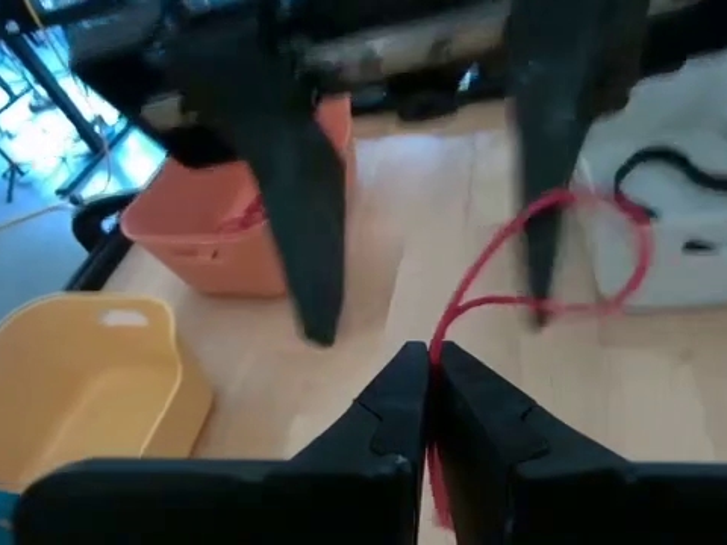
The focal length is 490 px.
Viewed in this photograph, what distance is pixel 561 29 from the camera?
0.101 metres

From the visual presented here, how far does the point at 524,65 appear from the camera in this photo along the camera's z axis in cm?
10.2

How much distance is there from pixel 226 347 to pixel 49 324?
0.392 ft

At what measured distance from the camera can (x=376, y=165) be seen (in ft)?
1.568

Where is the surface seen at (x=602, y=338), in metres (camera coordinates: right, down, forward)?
(0.144, 0.040, 0.289)

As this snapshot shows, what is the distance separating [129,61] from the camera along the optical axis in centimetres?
13.8

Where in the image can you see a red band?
(552, 261)

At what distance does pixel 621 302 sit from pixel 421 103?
0.684 ft

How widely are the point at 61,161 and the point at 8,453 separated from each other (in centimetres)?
303.5

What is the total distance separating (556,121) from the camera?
9.7 cm

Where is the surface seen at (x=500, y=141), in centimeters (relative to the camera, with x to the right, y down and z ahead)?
(12.7, -12.1, 45.0)

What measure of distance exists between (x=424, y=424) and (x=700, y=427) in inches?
9.44

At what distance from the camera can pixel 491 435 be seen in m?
0.065

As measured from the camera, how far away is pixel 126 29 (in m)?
0.132

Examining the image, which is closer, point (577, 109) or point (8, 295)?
point (577, 109)

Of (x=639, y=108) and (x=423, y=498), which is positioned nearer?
(x=423, y=498)

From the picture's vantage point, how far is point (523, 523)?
55mm

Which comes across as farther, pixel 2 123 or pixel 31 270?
pixel 2 123
